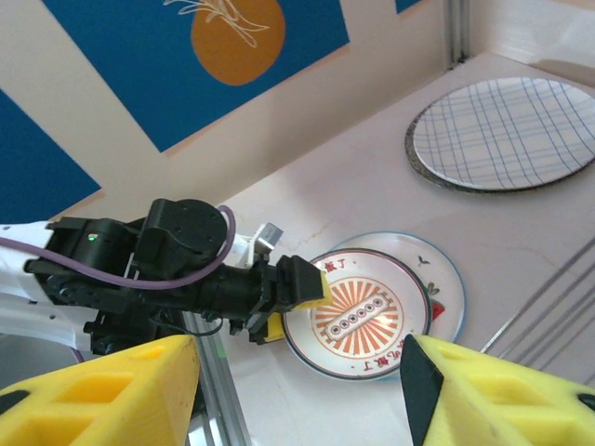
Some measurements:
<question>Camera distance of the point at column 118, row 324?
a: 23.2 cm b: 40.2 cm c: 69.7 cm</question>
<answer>b</answer>
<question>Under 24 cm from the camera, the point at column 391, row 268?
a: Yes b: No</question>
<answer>b</answer>
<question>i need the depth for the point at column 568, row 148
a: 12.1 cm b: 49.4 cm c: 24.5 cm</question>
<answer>b</answer>
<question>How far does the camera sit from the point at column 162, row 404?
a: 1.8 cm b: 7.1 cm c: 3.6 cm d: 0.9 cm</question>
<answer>b</answer>
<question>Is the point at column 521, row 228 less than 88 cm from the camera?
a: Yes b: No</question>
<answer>a</answer>
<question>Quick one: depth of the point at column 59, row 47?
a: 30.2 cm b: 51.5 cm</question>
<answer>b</answer>
